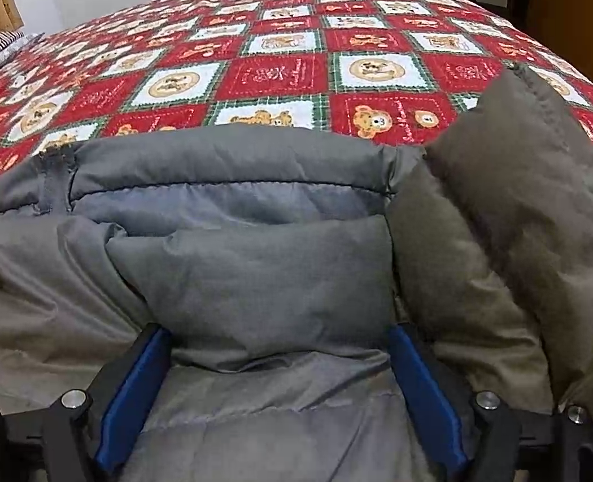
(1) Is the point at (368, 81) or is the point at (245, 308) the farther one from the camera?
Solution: The point at (368, 81) is farther.
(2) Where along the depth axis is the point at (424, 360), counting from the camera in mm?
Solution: It's about 85 millimeters away.
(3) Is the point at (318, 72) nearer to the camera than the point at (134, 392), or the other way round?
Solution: The nearer one is the point at (134, 392).
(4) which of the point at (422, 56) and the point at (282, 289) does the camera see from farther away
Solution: That's the point at (422, 56).
